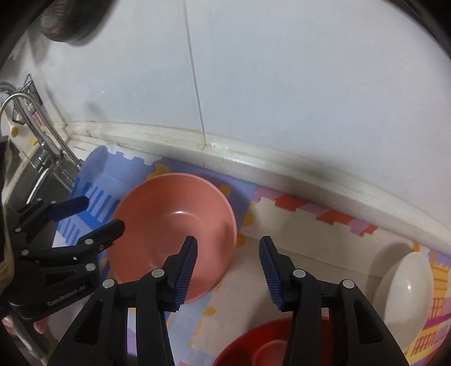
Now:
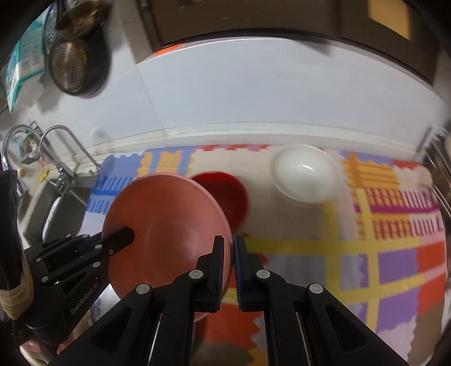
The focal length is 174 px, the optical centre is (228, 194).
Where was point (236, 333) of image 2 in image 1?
out of view
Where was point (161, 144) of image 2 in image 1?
[192, 158]
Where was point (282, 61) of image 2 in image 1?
out of view
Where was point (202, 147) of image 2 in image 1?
[275, 195]
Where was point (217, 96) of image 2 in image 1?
[359, 119]
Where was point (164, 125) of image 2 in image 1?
[208, 125]
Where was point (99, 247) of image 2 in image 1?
on the gripper
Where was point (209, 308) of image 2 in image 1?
on the gripper
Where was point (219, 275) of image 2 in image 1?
on the gripper
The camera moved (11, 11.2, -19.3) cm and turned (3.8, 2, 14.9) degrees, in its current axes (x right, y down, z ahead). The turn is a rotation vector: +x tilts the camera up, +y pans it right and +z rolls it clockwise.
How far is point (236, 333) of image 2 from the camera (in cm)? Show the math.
In image 1: out of view, so can't triangulate
Depth by eye ≈ 19.0 cm
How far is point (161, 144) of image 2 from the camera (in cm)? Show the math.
In image 1: (192, 158)
Lens distortion: too large to triangulate
Depth by eye ≈ 41.4 cm
